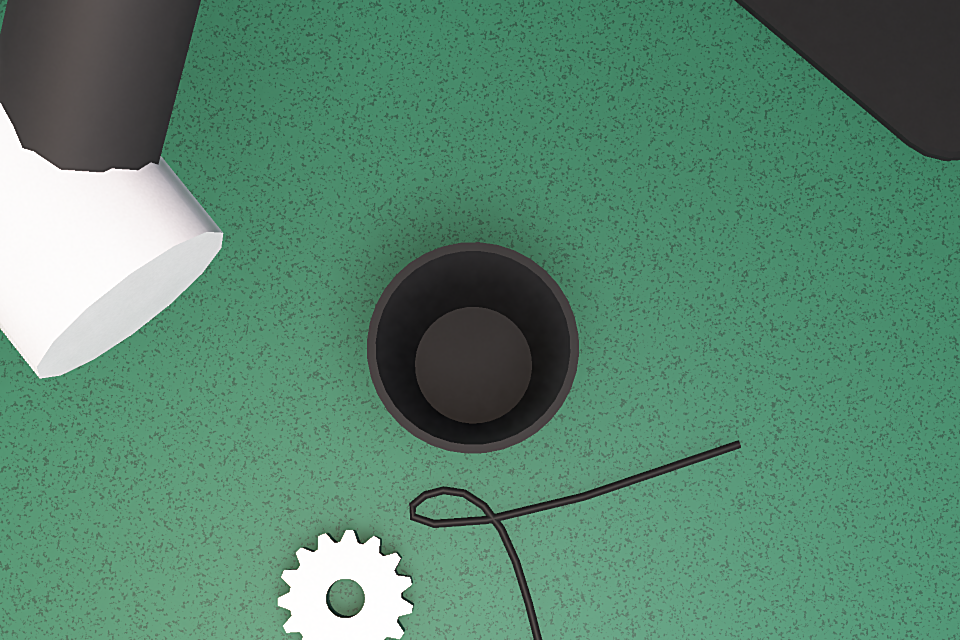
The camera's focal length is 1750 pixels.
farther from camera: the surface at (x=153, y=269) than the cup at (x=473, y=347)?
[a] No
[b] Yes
a
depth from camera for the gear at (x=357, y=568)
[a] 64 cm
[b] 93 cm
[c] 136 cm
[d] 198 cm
a
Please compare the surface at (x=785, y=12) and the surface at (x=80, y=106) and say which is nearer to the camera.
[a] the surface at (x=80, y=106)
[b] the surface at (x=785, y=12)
a
